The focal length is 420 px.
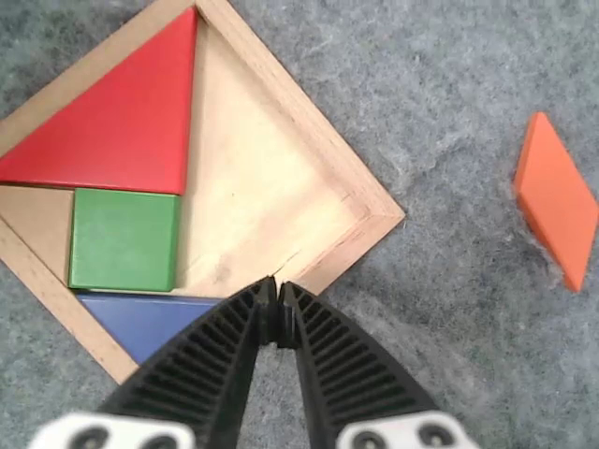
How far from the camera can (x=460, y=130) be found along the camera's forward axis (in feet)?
0.582

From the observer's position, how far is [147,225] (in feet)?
0.516

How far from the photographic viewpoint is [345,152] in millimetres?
169

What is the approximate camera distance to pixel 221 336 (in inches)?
4.05

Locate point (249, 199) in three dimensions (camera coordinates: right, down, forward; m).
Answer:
(-0.018, -0.008, 0.168)

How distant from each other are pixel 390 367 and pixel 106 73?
0.466 feet

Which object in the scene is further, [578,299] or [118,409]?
[578,299]

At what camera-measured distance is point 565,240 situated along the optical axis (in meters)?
0.175

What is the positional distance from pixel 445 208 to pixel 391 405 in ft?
0.367

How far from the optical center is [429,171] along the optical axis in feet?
0.578

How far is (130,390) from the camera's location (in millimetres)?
84

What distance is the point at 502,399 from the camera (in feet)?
0.585

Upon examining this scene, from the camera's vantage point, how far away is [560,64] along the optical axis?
18.2cm

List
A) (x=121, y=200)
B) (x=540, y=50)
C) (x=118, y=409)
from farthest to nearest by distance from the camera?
(x=540, y=50) → (x=121, y=200) → (x=118, y=409)

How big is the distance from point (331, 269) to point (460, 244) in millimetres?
56

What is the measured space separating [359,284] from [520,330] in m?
0.071

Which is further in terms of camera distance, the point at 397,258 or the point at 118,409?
the point at 397,258

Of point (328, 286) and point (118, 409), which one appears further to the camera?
point (328, 286)

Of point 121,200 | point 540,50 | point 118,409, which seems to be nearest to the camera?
point 118,409

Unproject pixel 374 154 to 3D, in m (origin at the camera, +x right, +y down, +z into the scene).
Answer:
(0.033, -0.027, 0.174)

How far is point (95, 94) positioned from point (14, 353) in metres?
0.103

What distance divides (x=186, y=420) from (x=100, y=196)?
10.3 cm

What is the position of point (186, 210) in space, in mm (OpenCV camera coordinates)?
(-42, -4, 166)
